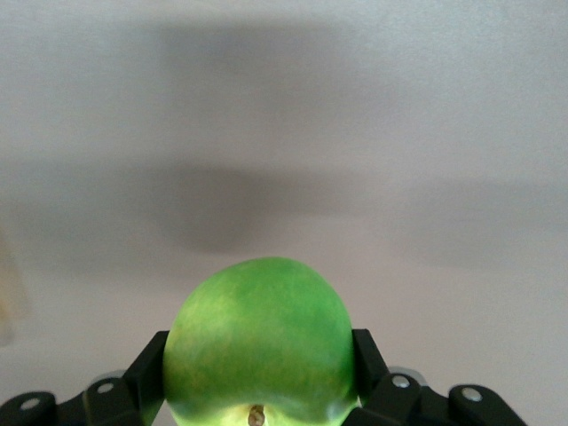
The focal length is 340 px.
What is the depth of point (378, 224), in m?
0.296
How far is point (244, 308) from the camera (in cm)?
13.1
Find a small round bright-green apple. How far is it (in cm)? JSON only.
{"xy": [259, 350], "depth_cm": 12.2}
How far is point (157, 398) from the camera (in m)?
0.129
